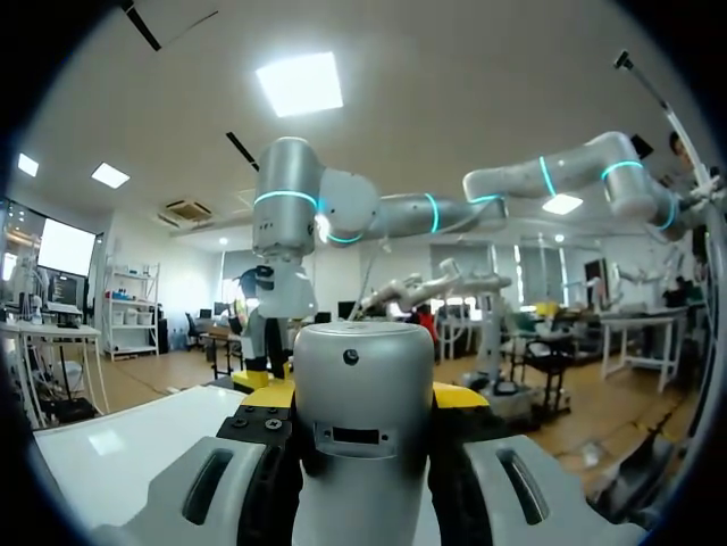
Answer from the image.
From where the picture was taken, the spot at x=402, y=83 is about 140.5 cm away.
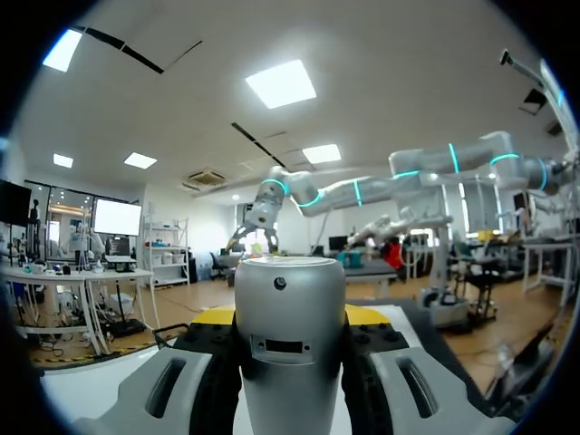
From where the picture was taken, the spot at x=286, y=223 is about 550.2 cm away.
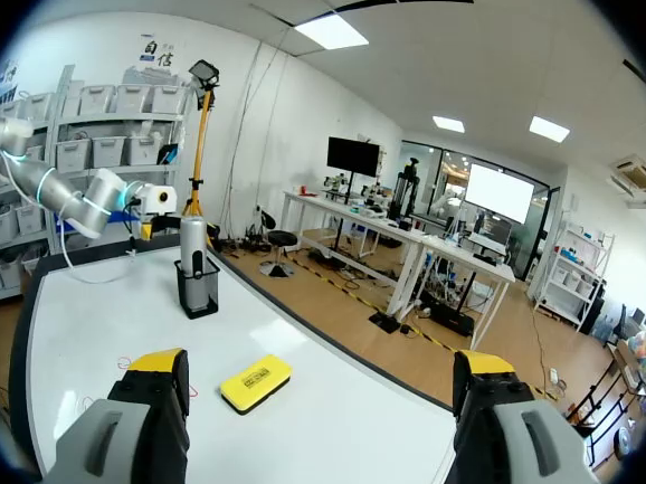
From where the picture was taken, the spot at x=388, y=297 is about 228.0 cm away.
